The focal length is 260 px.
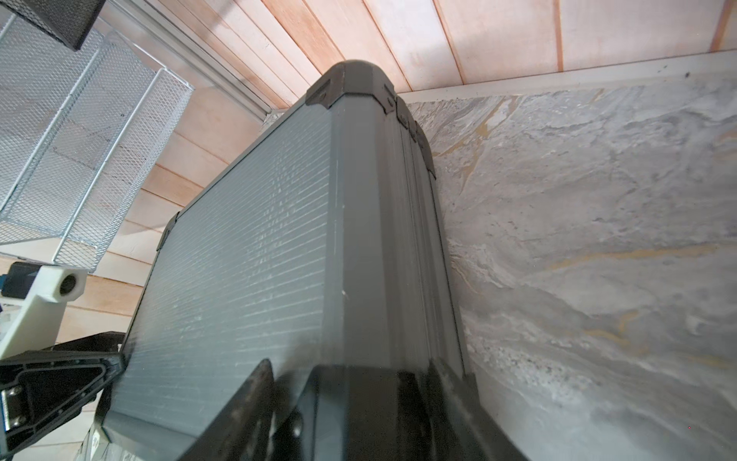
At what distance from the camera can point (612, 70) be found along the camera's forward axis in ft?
0.50

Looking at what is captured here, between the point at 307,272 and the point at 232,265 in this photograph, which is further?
the point at 232,265

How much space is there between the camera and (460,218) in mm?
178

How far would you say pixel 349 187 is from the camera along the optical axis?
0.331 ft

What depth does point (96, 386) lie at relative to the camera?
206 mm

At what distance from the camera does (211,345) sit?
5.11 inches

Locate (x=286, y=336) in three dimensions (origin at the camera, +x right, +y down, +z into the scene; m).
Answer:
(-0.023, 0.034, 0.087)

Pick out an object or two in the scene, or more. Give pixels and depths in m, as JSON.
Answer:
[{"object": "black corner cap", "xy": [358, 392], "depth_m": 0.064}]

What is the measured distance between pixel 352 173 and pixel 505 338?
0.378ft

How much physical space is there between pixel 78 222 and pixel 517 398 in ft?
1.93

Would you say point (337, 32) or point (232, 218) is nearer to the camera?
point (232, 218)

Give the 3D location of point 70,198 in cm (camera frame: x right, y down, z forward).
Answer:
(-43.3, -4.2, 39.2)

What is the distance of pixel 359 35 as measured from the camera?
0.27 meters

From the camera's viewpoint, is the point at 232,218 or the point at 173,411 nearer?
the point at 173,411

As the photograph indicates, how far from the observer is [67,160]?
1.250ft

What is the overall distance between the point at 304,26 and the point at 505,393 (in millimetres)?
368

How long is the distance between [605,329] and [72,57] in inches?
24.42

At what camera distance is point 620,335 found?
0.362ft
